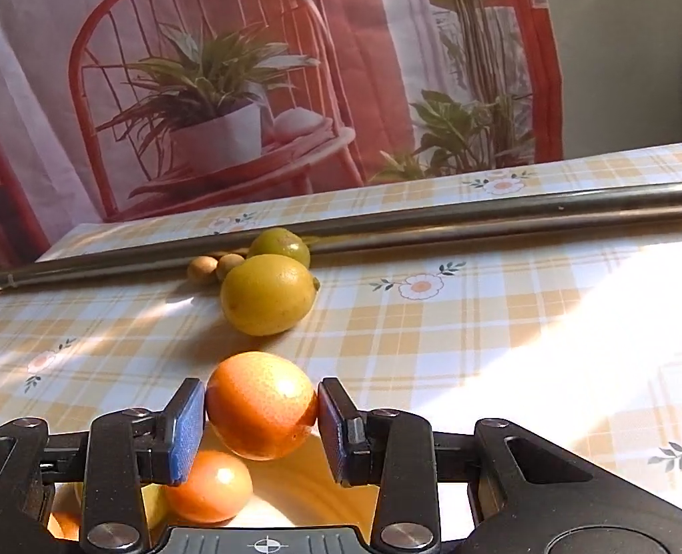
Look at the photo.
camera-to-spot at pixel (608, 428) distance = 0.213 m
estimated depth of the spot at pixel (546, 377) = 0.253 m
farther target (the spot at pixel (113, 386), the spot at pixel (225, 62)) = the spot at pixel (225, 62)
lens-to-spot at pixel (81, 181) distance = 0.678 m
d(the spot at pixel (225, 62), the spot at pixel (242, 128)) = 0.107 m
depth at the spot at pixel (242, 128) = 0.735 m
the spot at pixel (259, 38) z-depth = 0.685 m
